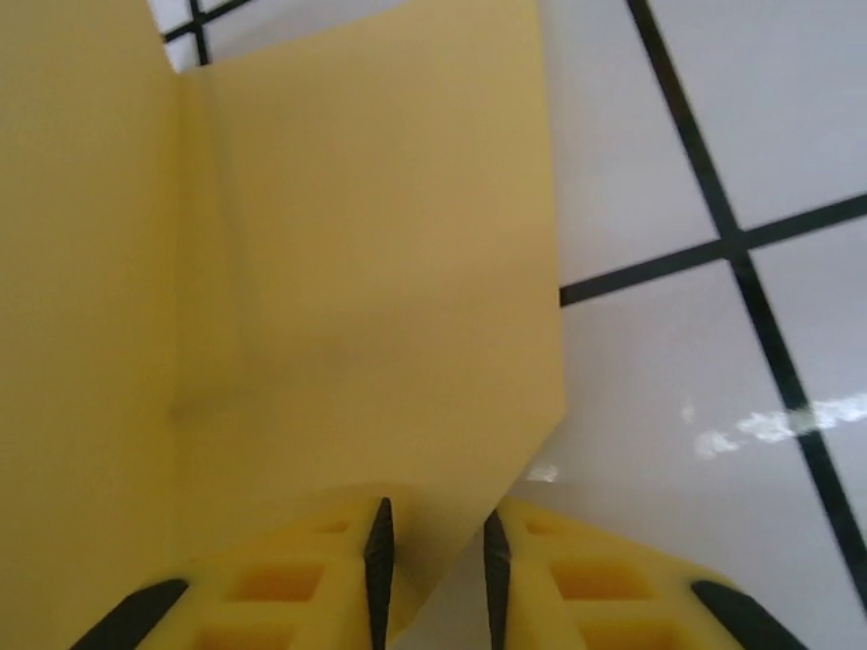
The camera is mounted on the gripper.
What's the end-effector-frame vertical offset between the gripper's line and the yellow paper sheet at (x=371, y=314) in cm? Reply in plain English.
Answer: In the end effector frame, the vertical misalignment between the approach axis and the yellow paper sheet at (x=371, y=314) is 3 centimetres up.
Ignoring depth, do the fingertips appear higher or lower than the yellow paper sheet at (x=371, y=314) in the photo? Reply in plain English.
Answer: The fingertips are lower in the photo.
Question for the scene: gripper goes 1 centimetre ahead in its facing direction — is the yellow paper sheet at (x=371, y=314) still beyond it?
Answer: Yes.
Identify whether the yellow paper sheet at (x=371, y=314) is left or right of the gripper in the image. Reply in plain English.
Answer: To grasp the yellow paper sheet at (x=371, y=314), the jaws have to slide left.
